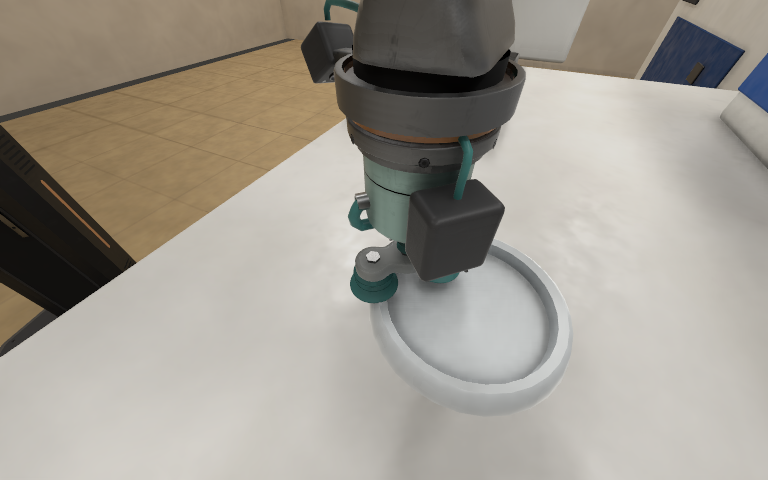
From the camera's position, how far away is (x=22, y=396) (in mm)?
242

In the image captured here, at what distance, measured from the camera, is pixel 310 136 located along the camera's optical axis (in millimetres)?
2287

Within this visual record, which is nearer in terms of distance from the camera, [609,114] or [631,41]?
[609,114]

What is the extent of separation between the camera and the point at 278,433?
0.734 feet

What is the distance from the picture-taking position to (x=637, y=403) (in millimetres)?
240

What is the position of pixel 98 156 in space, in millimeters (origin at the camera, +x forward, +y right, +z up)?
(2042, -2115, 619)

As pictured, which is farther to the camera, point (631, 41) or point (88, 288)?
point (631, 41)

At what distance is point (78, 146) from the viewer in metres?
2.149

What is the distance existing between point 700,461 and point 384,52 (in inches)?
14.06

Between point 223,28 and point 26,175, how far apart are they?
4.886m

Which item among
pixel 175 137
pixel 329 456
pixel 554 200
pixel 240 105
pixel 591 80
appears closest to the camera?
pixel 329 456

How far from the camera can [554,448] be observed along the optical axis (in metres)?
0.218

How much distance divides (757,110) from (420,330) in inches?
35.98

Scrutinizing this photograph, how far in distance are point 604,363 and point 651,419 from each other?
0.048 meters

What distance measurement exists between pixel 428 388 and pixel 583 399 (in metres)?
0.188

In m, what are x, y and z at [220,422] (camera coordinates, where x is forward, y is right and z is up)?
(0.229, -0.136, -0.152)

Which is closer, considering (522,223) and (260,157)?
(522,223)

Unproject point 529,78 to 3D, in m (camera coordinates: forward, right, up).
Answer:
(0.902, 0.476, 0.529)

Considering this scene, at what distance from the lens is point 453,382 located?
144mm

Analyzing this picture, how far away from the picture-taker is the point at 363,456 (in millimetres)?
214

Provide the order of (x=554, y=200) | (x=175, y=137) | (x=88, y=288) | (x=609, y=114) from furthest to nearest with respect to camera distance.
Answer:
(x=175, y=137)
(x=88, y=288)
(x=609, y=114)
(x=554, y=200)

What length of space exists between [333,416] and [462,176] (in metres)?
0.229

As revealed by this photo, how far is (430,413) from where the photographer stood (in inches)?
9.22
